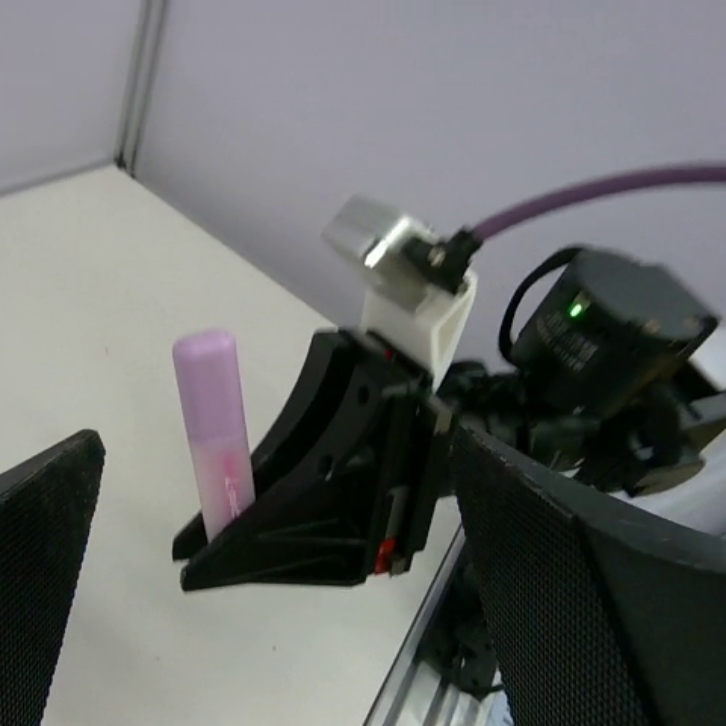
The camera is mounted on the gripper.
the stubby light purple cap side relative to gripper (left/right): left
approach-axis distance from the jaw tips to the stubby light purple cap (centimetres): 5.7
